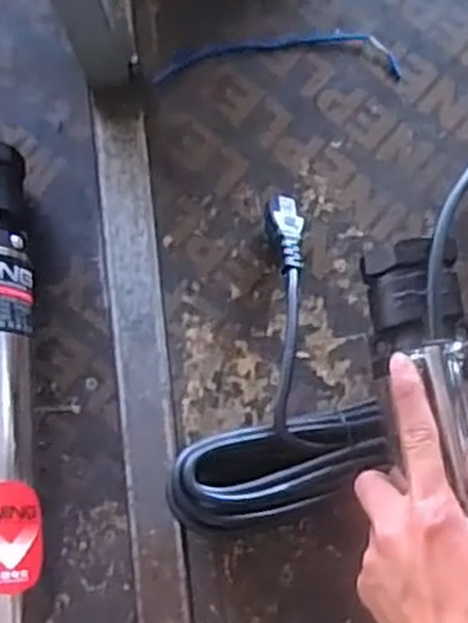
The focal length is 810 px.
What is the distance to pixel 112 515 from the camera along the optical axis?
20.58 inches

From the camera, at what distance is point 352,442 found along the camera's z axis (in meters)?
0.488

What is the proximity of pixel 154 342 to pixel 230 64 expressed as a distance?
21.4 cm

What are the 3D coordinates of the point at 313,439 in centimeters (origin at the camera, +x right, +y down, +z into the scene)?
(4.9, 7.9, 48.6)

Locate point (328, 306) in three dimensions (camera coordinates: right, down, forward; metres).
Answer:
(0.066, -0.002, 0.560)

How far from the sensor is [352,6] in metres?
0.625

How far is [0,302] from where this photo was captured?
51.0cm

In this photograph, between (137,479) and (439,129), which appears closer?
(137,479)

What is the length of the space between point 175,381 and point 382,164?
0.702ft

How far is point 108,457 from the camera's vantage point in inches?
21.00

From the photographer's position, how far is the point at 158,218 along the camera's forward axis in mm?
582

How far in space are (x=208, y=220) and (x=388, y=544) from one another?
0.886 feet

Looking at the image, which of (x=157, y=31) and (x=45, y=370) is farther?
(x=157, y=31)

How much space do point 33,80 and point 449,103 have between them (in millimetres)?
298

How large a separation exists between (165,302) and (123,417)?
0.277 feet

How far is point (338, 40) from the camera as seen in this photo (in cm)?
61.7

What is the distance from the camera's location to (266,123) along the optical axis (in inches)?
23.64

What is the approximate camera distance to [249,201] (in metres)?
0.584

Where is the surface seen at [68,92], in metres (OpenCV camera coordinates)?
(-0.115, -0.151, 0.608)

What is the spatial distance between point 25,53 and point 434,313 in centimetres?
36.6
